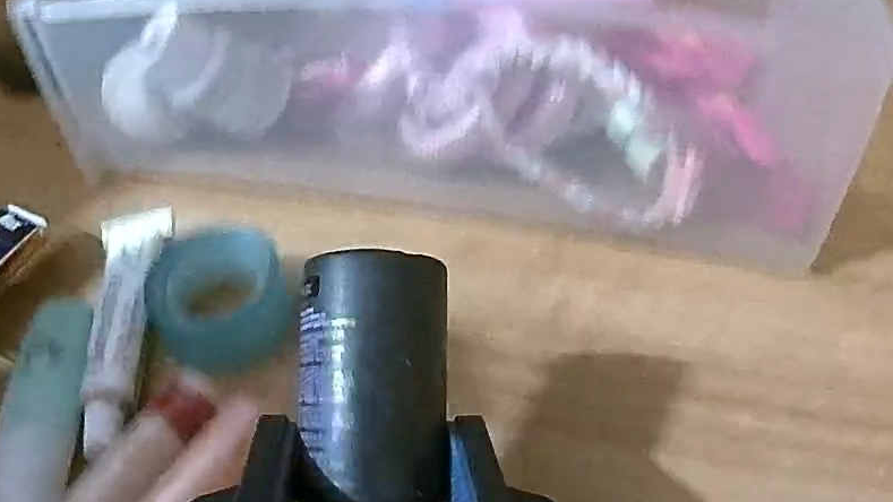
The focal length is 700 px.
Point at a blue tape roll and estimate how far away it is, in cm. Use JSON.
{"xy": [216, 259], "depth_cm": 19.4}
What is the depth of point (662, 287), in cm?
17.9
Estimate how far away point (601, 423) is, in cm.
15.4
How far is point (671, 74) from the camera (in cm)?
14.6
